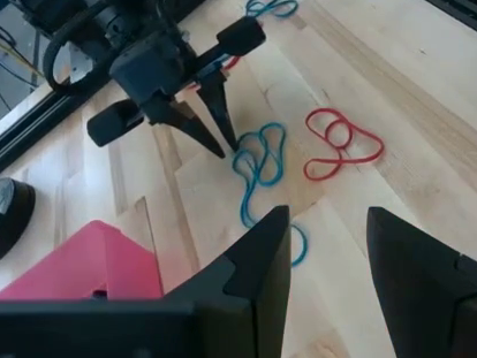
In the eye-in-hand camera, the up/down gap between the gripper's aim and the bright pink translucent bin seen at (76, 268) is 0.168 m down.
